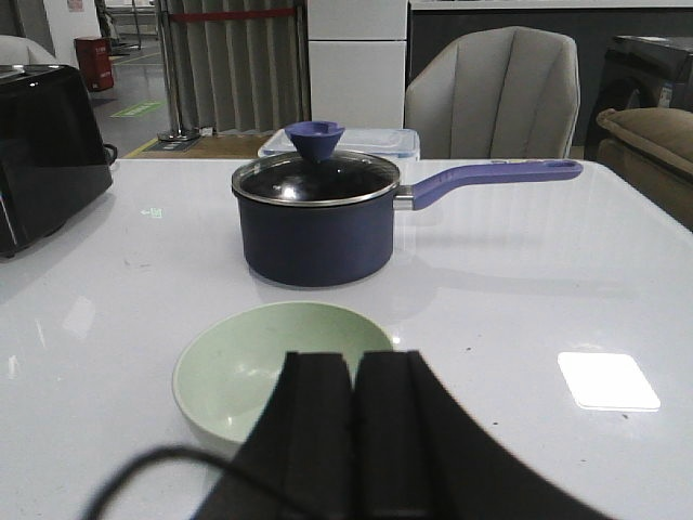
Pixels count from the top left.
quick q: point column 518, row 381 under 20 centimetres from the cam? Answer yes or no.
no
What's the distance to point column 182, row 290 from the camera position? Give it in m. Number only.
0.522
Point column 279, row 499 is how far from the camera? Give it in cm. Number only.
7.0
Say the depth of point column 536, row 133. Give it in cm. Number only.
149.1
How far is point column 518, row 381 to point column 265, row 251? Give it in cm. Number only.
25.8
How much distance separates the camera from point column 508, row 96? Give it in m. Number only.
1.537
